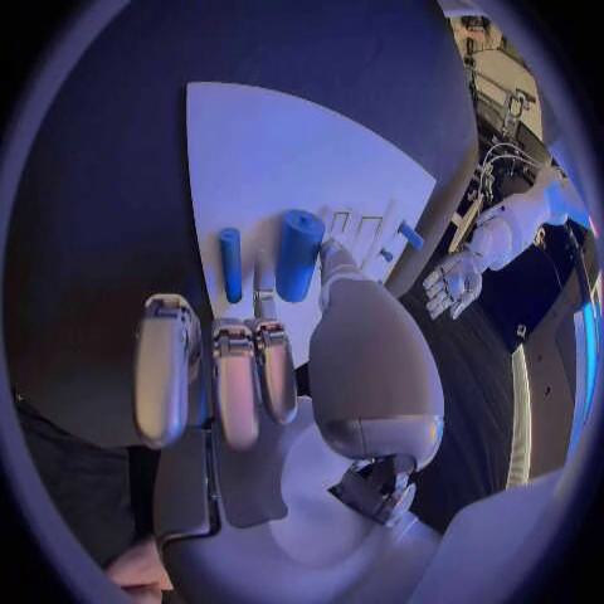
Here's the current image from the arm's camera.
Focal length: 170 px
(1) In this picture, how far from the camera is point <363, 246>? Tell me briefly.
Solution: Roughly 203 mm from the viewpoint.
(2) The thinner blue rod at <230, 263> vs point <199, 214>: how much deeper into the scene is the first? Tell me briefly.
Solution: It's 25 mm farther away.
(3) What's the extra depth of point <330, 184> beyond point <186, 188>? Tell me briefly.
Solution: 44 mm, approximately.
(4) Depth-wise, which is further back, point <251, 186> or point <271, 244>? Tell me briefly.
Solution: point <271, 244>
(5) Looking at this photo, what's the depth of point <209, 247>? Tell me briefly.
Solution: Point <209, 247> sits about 102 mm away.
